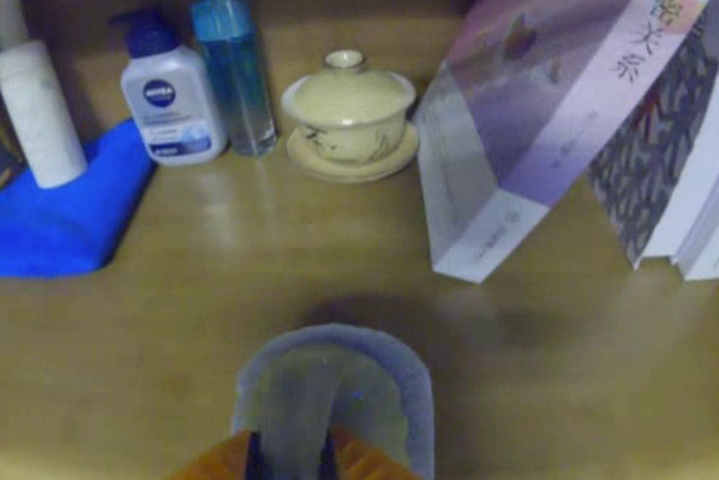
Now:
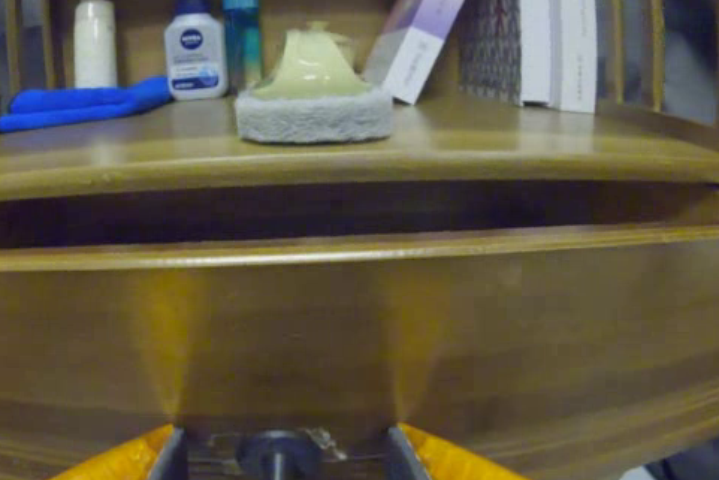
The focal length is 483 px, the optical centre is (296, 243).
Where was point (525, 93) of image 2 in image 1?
[650, 248]
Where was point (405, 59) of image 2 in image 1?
[485, 228]
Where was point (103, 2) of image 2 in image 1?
[28, 45]
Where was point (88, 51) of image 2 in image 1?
[29, 127]
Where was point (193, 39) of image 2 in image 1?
[162, 93]
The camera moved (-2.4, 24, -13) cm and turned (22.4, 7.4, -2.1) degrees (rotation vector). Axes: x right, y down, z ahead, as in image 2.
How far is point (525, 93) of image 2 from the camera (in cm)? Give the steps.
Same point in image 1: (650, 248)
Lens distortion: too large to triangulate
Depth by eye ≈ 34.7 cm
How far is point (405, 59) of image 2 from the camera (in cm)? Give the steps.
Same point in image 1: (485, 228)
Lens distortion: too large to triangulate
Depth by eye ≈ 33.4 cm
